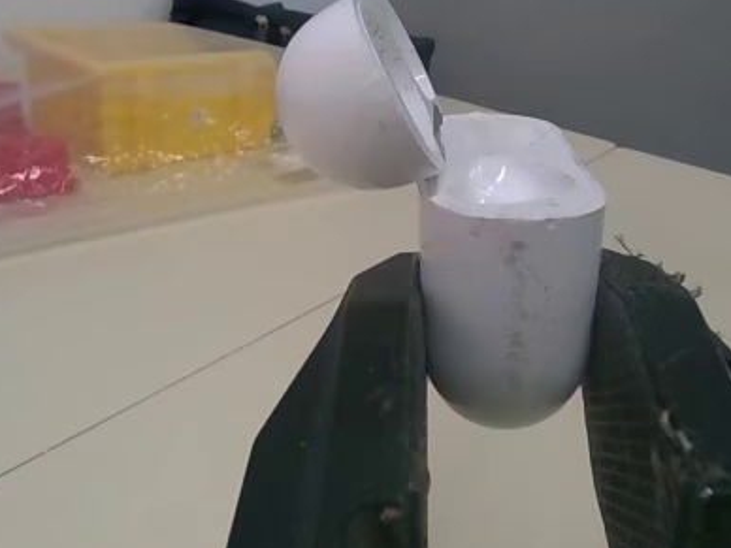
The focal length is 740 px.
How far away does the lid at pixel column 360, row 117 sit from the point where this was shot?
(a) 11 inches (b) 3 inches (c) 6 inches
(b) 3 inches
